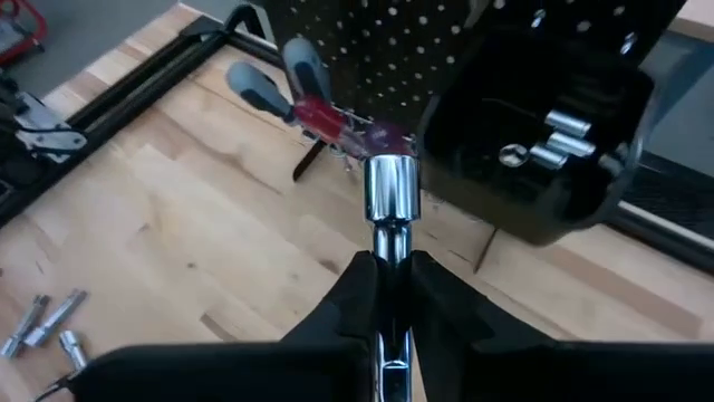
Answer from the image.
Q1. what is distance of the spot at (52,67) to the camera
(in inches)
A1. 74.4 in

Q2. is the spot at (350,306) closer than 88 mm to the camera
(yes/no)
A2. Yes

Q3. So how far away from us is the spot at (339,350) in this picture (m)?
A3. 0.034 m

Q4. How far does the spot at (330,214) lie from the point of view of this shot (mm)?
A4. 459 mm

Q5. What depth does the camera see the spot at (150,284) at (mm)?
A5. 432 mm

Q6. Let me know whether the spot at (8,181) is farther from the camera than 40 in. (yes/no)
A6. No

